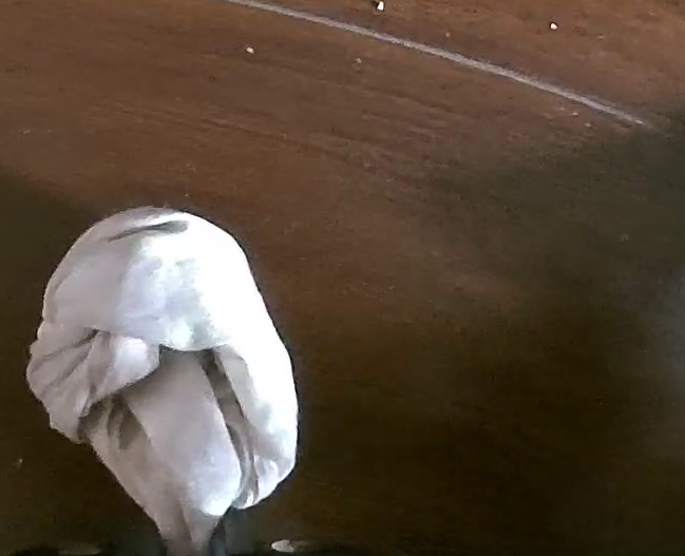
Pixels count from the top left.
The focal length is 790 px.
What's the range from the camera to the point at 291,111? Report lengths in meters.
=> Its depth is about 0.16 m.
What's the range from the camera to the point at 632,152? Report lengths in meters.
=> Its depth is about 0.17 m.
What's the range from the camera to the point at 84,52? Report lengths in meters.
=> Its depth is about 0.15 m.
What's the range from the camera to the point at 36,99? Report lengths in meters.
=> Its depth is about 0.15 m.
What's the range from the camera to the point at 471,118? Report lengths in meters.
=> Its depth is about 0.16 m.
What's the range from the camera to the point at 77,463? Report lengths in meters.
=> Its depth is about 0.15 m.
